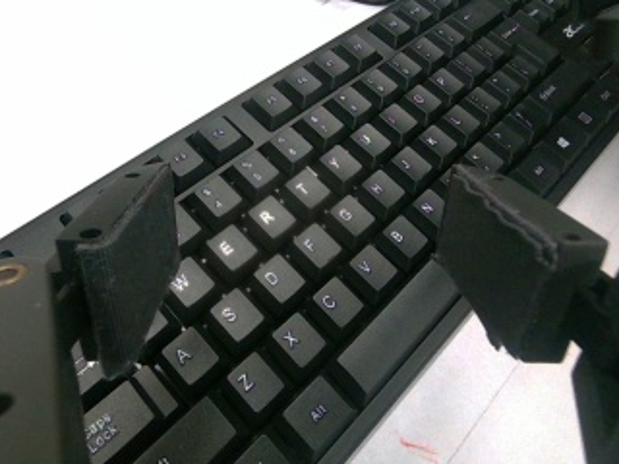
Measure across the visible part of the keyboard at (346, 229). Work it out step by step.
Physical size: about 13.0 cm
Edges: (257, 84), (428, 363)
Apparent size = sqrt((428 - 257)^2 + (363 - 84)^2) = 327 px
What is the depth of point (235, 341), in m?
0.13
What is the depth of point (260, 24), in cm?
23.4
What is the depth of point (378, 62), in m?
0.20
